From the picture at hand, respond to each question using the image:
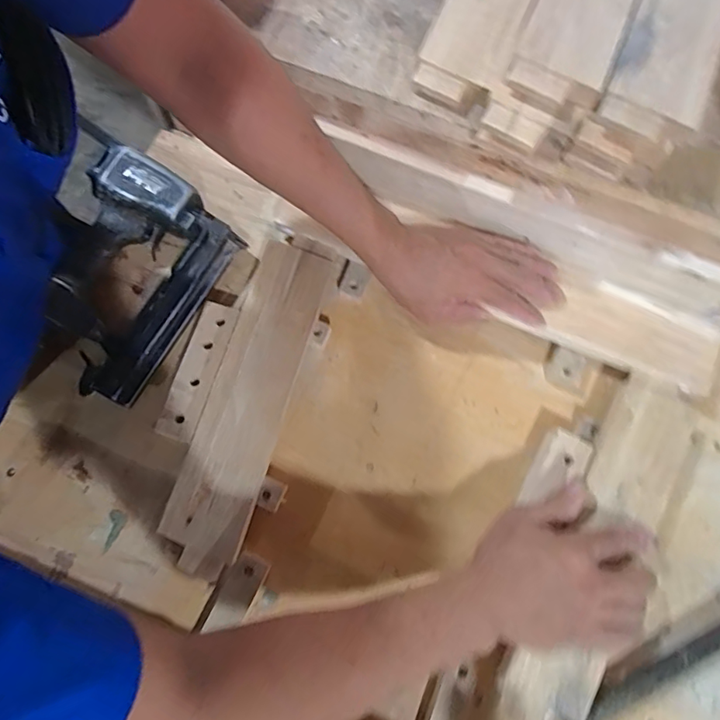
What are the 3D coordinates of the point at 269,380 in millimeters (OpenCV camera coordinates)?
(-87, 20, 492)

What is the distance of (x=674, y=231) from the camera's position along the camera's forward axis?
45.7cm

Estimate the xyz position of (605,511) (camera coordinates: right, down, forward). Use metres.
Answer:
(0.225, 0.139, 0.470)

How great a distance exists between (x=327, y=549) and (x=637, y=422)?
0.33 m

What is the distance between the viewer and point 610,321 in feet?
1.70

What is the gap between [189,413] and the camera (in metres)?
0.49

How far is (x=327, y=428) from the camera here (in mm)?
518

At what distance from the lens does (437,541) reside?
1.608 ft

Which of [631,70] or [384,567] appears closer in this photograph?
[631,70]

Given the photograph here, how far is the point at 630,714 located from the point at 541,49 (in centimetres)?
57.4

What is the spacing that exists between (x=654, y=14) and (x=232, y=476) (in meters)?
0.52

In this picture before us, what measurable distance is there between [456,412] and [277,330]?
0.659 ft

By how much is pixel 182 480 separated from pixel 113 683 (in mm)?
222

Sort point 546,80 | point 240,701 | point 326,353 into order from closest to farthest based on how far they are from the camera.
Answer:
point 240,701, point 546,80, point 326,353

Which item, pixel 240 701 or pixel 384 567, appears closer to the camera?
pixel 240 701

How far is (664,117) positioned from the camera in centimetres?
38.0

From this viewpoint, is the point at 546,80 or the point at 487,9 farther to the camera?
the point at 487,9

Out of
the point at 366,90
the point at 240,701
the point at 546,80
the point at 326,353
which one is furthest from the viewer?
the point at 326,353

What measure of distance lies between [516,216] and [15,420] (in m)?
0.53

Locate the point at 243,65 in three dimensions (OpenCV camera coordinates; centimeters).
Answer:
(-8.4, -21.3, 37.0)

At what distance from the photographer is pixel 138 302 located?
1.828 ft

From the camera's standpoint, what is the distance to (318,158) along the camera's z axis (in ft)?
1.42

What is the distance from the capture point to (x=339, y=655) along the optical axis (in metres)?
0.35
